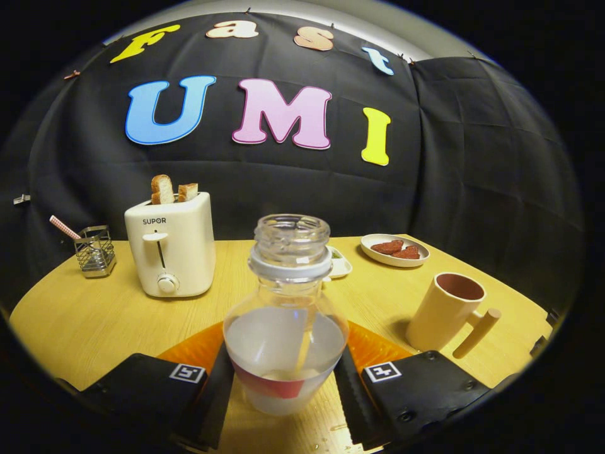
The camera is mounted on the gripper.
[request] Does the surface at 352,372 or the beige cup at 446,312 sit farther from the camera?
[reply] The beige cup at 446,312
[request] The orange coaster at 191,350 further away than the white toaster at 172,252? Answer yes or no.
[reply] No
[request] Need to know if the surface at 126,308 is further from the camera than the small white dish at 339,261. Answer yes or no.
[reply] No
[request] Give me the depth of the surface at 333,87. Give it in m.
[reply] 0.640m
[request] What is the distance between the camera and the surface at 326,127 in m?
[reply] 0.672m
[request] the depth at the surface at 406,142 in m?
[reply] 0.861m
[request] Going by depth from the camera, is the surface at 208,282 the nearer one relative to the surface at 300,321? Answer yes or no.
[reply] No
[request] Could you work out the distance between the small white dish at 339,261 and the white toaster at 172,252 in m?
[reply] 0.330m
